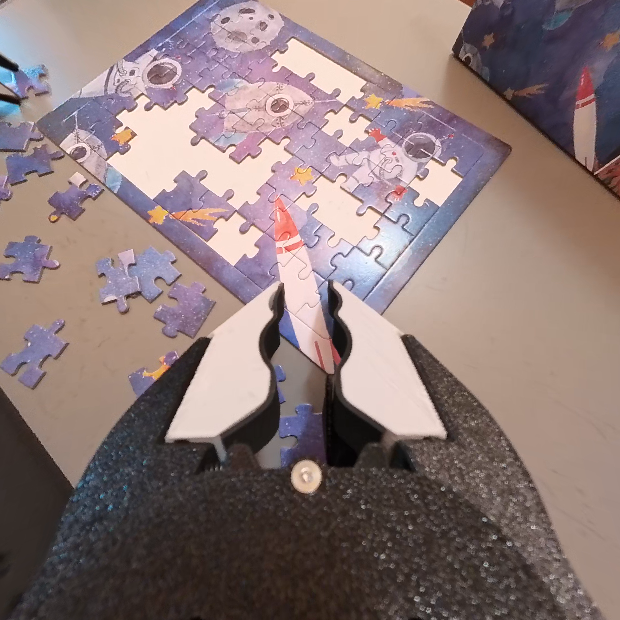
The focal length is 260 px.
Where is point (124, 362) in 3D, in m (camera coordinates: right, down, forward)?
(-0.114, 0.032, 0.161)

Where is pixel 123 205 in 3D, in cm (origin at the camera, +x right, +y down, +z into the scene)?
(-13.5, -7.6, 18.9)

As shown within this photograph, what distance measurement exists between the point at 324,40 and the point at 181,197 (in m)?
0.187

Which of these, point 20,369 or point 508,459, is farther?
point 20,369

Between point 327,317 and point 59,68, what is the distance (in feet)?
1.016

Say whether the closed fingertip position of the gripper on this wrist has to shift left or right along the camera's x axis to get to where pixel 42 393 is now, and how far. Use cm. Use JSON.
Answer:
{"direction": "left", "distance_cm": 16.0}

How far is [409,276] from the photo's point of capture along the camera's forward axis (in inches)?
6.75

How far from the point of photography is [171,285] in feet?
0.569

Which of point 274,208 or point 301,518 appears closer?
point 301,518

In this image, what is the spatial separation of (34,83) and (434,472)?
375 mm

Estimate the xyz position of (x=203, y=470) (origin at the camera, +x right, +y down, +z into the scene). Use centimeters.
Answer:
(-2.4, 3.6, 5.8)

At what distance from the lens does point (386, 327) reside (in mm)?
98

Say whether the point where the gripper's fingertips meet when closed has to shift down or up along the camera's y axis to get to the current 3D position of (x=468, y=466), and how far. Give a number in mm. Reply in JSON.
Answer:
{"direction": "down", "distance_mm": 49}

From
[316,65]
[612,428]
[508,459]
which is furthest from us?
[316,65]

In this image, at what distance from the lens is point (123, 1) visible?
0.239 metres

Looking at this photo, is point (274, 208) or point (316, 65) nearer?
point (274, 208)

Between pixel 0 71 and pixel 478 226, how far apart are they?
1.330 ft

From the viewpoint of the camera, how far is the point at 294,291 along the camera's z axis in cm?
17.0

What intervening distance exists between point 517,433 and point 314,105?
0.872 ft

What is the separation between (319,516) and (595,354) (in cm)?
20.4

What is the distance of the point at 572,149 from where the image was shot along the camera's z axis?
188mm

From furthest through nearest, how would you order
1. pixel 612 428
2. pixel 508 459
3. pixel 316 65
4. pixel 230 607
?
pixel 316 65 → pixel 612 428 → pixel 508 459 → pixel 230 607

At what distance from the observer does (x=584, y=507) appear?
0.452 feet

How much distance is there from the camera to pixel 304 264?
0.573ft

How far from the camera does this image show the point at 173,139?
20.3cm

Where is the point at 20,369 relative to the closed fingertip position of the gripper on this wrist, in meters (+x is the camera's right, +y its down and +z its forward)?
(-0.178, 0.052, 0.009)

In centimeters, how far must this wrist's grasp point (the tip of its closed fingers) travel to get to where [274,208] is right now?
7.0
